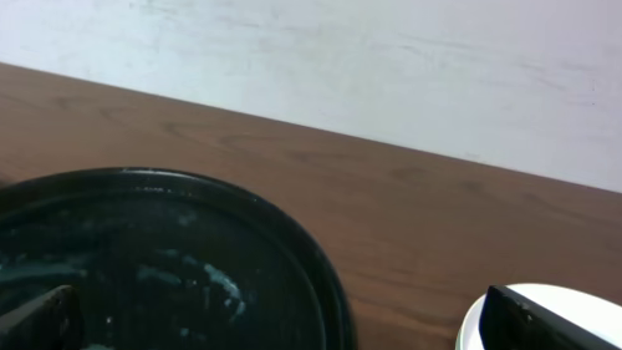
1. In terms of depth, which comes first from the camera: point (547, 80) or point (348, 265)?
Looks like point (348, 265).
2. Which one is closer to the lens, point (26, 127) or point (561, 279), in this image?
Point (561, 279), by the look of it.
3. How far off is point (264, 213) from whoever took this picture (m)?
Roughly 0.385 m from the viewpoint.
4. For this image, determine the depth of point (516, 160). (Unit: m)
The camera is 0.581 m from point (516, 160).
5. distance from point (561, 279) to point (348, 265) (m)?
I'd say 0.201 m.
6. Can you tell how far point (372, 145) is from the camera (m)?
The depth is 0.601 m.
